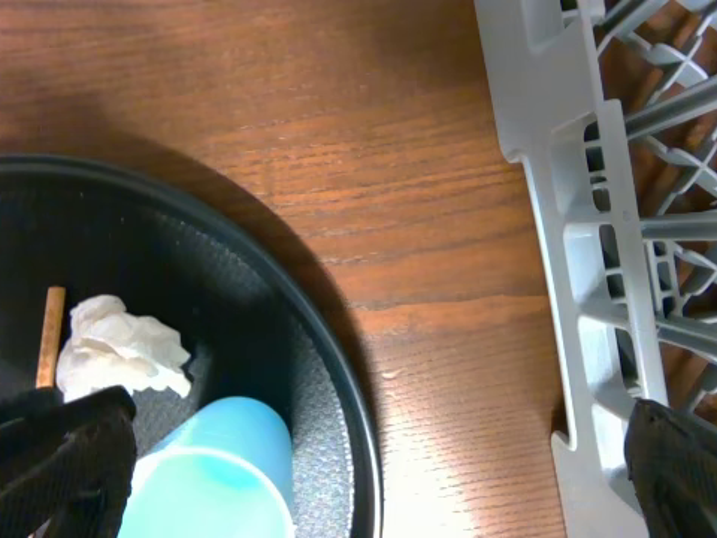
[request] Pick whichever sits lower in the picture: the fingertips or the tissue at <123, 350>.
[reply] In the picture, the fingertips appear lower than the tissue at <123, 350>.
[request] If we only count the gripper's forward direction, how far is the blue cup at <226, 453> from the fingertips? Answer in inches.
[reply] The blue cup at <226, 453> is 2.6 in ahead.
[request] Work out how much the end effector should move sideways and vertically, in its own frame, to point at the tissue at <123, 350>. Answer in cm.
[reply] The alignment correction needed for the tissue at <123, 350> in the end effector's frame is 12.7 cm to the left and 6.5 cm down.
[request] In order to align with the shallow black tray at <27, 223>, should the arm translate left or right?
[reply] Left!
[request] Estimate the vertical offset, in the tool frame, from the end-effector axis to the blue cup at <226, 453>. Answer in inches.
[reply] The TCP, moving up or down in the tool frame to center on the blue cup at <226, 453>, needs to go 2.7 in down.
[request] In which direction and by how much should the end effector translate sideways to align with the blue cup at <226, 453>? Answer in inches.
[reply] 2.3 in to the left to line up with the blue cup at <226, 453>.
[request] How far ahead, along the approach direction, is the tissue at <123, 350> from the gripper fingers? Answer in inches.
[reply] 5.0 in.
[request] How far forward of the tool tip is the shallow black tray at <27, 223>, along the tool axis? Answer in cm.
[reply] The shallow black tray at <27, 223> is 17.3 cm ahead.
